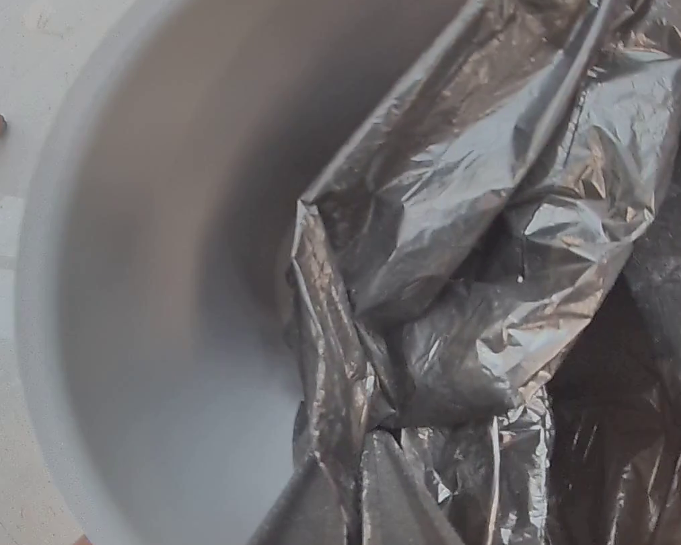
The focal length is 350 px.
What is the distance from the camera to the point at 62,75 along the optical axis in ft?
0.883

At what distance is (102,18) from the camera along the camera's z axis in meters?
0.271

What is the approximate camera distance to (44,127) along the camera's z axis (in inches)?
10.61

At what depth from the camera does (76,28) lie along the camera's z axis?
26.8 centimetres
